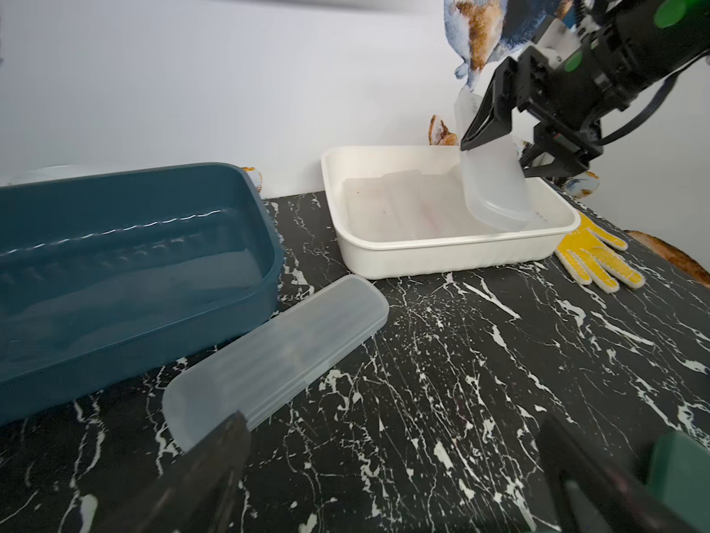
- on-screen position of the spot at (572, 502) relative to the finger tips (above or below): below
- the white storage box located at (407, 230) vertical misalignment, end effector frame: 6.6 cm down
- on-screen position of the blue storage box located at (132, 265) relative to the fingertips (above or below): above
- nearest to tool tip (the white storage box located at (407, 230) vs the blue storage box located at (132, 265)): the white storage box
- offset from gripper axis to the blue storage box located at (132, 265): 31.0 cm left, then 7.6 cm down
